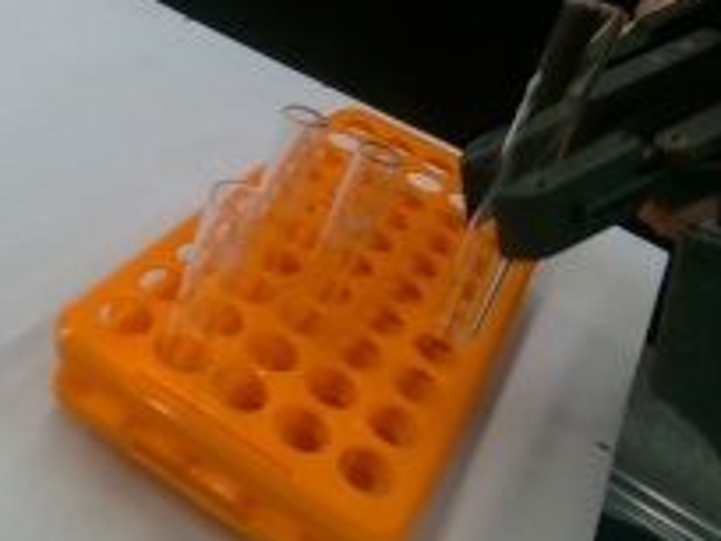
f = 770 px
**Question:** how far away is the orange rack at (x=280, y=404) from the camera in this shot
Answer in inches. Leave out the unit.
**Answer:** 9.4

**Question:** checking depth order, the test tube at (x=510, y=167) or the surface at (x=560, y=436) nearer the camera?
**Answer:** test tube at (x=510, y=167)

